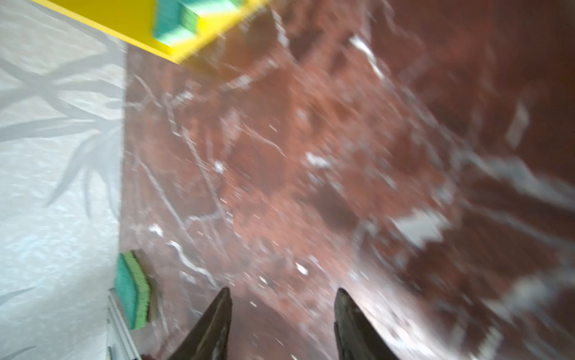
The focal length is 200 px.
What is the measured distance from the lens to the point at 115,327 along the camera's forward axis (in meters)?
0.475

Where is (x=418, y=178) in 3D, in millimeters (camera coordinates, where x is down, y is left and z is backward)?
(-1, -69, -100)

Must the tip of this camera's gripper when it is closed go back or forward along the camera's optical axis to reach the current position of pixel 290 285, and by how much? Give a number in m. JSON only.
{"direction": "forward", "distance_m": 0.056}

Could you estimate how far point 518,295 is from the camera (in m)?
0.080

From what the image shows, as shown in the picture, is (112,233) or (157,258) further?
(112,233)

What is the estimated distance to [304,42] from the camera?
5.63 inches

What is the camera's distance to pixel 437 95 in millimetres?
96

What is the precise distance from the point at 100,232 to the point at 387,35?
651mm

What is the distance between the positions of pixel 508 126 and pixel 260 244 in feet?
0.514

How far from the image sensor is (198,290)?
9.28 inches

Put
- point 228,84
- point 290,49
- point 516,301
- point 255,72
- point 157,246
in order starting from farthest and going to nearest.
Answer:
point 157,246, point 228,84, point 255,72, point 290,49, point 516,301

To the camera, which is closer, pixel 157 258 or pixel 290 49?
pixel 290 49

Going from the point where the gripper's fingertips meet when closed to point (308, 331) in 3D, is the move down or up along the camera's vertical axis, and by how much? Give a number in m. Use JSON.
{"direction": "down", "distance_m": 0.047}

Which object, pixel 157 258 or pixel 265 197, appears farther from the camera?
pixel 157 258

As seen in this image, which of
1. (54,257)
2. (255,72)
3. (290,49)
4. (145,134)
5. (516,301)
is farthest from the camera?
(54,257)

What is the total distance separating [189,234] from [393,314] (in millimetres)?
222

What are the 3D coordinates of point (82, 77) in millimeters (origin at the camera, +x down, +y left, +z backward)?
(-206, 418, -428)

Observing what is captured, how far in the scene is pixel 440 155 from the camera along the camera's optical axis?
95mm

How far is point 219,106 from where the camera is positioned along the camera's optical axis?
0.209 meters

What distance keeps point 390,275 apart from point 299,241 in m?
0.059

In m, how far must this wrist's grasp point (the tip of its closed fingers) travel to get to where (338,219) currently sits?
0.057

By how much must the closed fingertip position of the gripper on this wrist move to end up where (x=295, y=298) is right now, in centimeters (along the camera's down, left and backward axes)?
(3.0, -1.3, -5.3)

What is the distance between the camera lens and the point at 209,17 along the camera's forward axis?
196 mm

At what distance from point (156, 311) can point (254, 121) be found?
32.7 centimetres

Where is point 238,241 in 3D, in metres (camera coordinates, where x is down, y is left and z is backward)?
(0.052, 0.039, -0.190)

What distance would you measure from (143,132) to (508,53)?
0.432 m

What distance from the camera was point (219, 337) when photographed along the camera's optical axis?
7.5 cm
